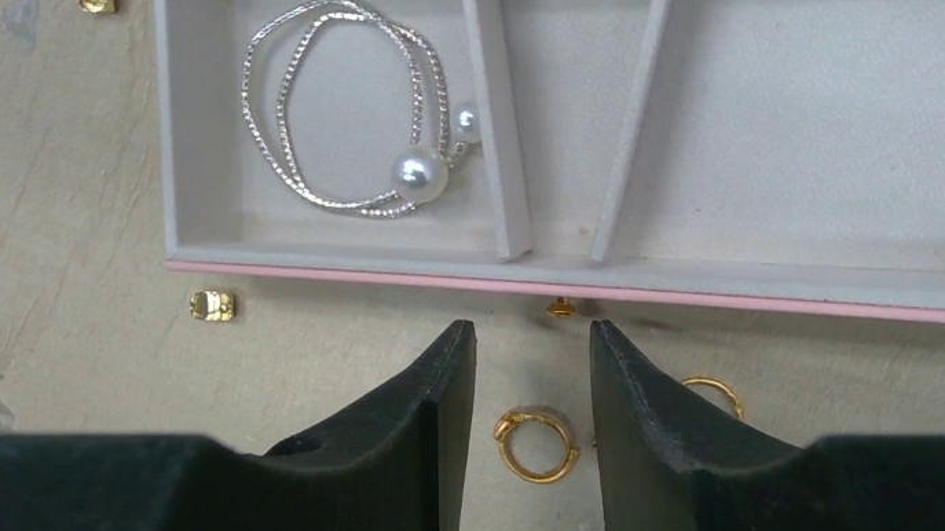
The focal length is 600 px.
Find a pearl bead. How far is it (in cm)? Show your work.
Pixel: (418, 167)
Edge pixels: (421, 146), (421, 202)
Apparent size = 202 - 146 = 56 px
Actual size ~ 1.5 cm
Depth = focal length * actual size / apparent size = 600 * 1.5 / 56 = 16.1 cm
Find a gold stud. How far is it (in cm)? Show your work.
Pixel: (212, 303)
Edge pixels: (190, 306), (235, 306)
Apparent size = 235 - 190 = 45 px
Actual size ~ 1.5 cm
Depth = focal length * actual size / apparent size = 600 * 1.5 / 45 = 20.0 cm
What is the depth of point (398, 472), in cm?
6.5
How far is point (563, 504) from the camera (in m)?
0.18
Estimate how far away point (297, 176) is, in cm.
18.3
